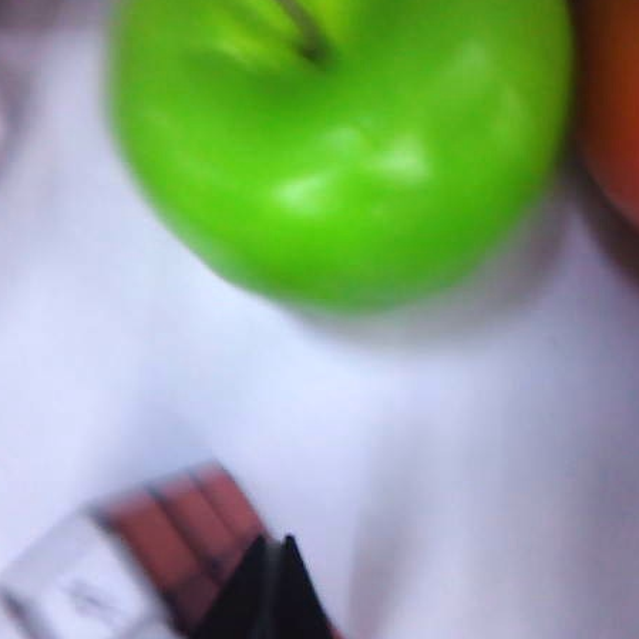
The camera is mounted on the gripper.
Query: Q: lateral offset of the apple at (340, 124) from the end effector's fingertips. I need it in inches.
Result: right 0.4 inches
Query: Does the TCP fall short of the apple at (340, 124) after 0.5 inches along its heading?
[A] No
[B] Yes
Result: [B] Yes
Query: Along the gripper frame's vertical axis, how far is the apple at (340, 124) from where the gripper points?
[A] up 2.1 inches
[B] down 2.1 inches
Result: [A] up 2.1 inches
